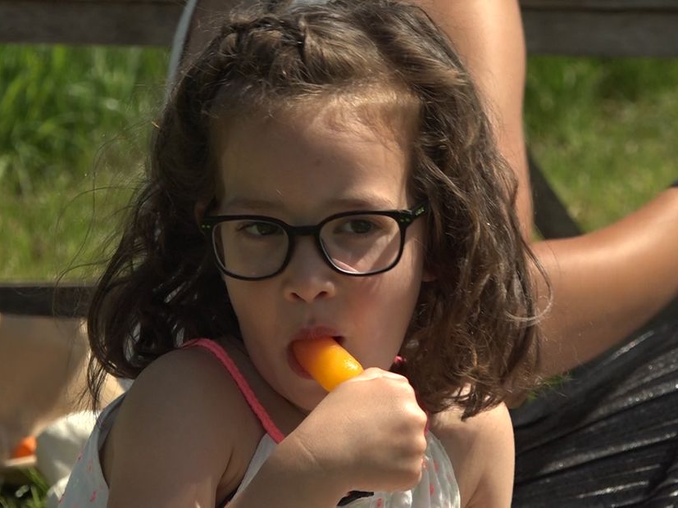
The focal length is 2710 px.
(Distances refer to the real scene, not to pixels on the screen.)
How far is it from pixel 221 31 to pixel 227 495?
0.54 m

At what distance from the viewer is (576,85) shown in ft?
35.6

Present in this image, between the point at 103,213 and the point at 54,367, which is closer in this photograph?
the point at 103,213

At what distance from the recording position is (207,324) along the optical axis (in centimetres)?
332

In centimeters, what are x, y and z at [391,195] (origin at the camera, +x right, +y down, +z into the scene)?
(6, -6, 297)

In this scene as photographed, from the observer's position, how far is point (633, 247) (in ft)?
13.9

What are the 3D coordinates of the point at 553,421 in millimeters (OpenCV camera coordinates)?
(350, 273, 4407)

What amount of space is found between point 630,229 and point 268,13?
1.26 m

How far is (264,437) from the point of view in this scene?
3.12 metres

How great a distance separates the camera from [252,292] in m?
2.94

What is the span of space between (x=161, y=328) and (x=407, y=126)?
0.46 meters

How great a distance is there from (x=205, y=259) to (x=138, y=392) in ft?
1.00

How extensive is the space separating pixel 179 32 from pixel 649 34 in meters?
1.69

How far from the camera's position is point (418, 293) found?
10.6 ft

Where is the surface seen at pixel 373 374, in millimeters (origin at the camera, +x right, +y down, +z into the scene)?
(37, 127, 2870)

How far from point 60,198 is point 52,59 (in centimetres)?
127

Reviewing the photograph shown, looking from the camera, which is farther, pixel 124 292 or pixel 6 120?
pixel 6 120

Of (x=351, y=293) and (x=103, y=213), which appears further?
(x=103, y=213)

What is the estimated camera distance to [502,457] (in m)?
3.49

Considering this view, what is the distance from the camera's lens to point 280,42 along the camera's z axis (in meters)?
3.02

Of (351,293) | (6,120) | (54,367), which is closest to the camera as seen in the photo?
(351,293)

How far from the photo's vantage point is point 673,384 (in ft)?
13.5

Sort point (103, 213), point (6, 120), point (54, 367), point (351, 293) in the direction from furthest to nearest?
point (6, 120), point (54, 367), point (103, 213), point (351, 293)
